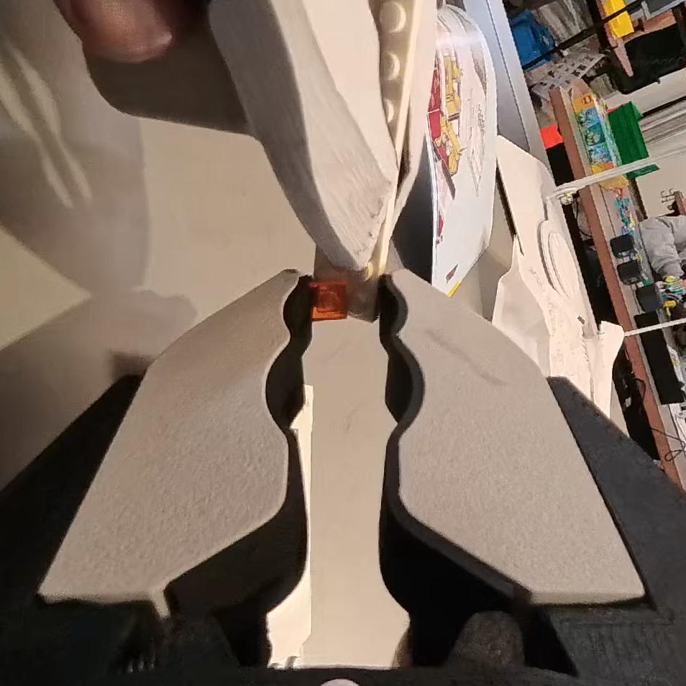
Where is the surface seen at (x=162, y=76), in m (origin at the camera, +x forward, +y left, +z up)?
(0.107, 0.034, 0.050)

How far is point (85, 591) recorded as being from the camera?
0.065 meters

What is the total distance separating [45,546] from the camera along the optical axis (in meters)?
0.070

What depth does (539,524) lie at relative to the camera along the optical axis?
72mm

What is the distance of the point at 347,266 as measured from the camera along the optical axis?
0.117m

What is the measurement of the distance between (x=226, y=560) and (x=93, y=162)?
0.138 metres

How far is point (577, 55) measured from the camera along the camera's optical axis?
402.6cm

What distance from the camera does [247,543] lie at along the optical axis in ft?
0.230

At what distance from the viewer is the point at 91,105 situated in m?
0.170

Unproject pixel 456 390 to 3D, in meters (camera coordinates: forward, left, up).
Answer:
(0.093, -0.018, -0.007)

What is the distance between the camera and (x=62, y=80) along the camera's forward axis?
0.537 ft

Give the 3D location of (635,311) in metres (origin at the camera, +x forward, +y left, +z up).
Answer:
(1.644, -0.837, 0.096)

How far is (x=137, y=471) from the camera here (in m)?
0.079
